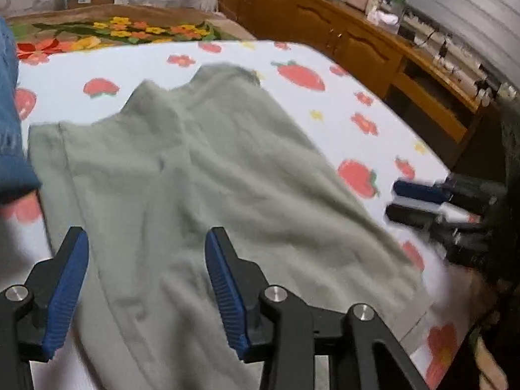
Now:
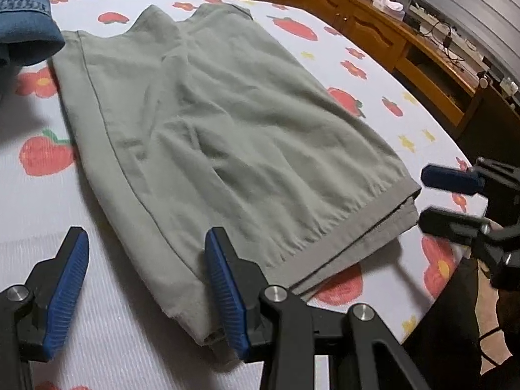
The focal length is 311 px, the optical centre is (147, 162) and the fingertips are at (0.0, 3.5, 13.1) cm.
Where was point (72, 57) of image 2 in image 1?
[55, 162]
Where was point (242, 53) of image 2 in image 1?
[249, 138]
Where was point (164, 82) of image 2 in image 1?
[163, 201]
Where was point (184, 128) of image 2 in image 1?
[189, 271]
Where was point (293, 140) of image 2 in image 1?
[307, 265]
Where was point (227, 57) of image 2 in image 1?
[232, 144]
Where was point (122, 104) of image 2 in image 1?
[115, 241]
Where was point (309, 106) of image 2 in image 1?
[325, 213]
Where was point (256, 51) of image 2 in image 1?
[264, 134]
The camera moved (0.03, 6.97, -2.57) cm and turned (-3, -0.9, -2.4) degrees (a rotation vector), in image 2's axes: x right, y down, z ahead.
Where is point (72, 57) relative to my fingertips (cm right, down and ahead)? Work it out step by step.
Match in image 1: (55, 162)
Lens distortion: too large to triangulate
Estimated depth ≈ 22.9 cm
Right of the camera ≈ -5.9 cm
Down from the camera ≈ -8.3 cm
From the fingertips = (right, down, depth) − fingertips = (-5.9, -8.3, 22.9) − (0.0, 3.5, 13.1) = (-5.9, -11.8, 9.8) cm
Between the fingers? no
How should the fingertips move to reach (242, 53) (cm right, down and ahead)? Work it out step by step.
Match in image 1: (249, 138)
Lens distortion: too large to triangulate
Estimated depth ≈ 24.9 cm
Right of the camera ≈ 8.2 cm
Down from the camera ≈ -9.5 cm
From the fingertips = (right, down, depth) − fingertips = (8.2, -9.5, 24.9) − (0.0, 3.5, 13.1) = (8.2, -13.0, 11.8) cm
Between the fingers? no
